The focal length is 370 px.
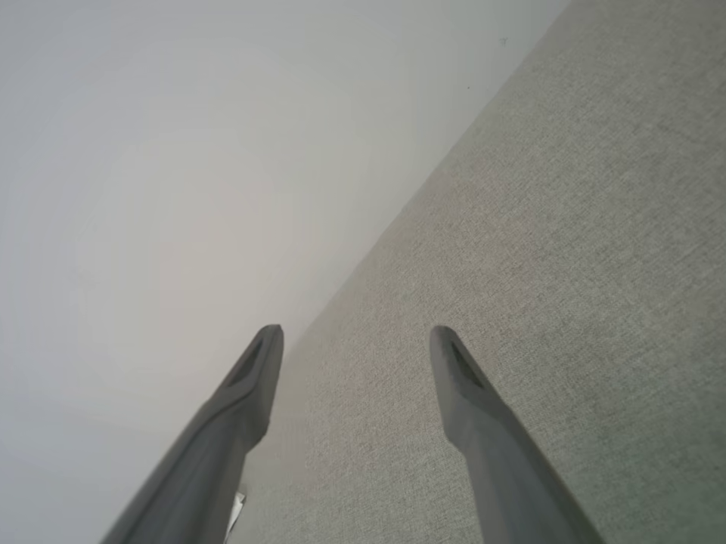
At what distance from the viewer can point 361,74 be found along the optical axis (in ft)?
1.620

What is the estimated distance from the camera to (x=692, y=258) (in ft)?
0.449

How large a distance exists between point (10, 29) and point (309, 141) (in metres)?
0.407

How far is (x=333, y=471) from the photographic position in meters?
0.280

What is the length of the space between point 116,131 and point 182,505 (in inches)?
24.28

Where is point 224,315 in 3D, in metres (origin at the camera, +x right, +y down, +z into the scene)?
(-0.272, 0.086, 0.735)

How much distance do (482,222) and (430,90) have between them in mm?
332

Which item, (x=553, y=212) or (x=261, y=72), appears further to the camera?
(x=261, y=72)

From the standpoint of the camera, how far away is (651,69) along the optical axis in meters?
0.189

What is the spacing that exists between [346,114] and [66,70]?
1.246ft

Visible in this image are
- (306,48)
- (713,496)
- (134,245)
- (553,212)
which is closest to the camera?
(713,496)

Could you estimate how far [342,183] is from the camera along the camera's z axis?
58.3cm

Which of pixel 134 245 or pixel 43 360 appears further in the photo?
pixel 43 360

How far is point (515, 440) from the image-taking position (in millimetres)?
71

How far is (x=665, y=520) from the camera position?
115 mm

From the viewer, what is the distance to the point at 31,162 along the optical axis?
0.547 metres

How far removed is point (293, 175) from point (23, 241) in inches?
19.59

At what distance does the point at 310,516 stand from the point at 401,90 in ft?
1.622

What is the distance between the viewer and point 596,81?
0.218 meters

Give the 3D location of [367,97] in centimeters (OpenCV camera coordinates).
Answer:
(0.7, -23.8, 51.0)

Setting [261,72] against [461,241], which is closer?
[461,241]

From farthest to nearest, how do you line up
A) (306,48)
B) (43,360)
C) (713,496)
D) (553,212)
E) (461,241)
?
1. (43,360)
2. (306,48)
3. (461,241)
4. (553,212)
5. (713,496)

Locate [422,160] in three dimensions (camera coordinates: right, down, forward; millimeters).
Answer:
(89, -166, 563)
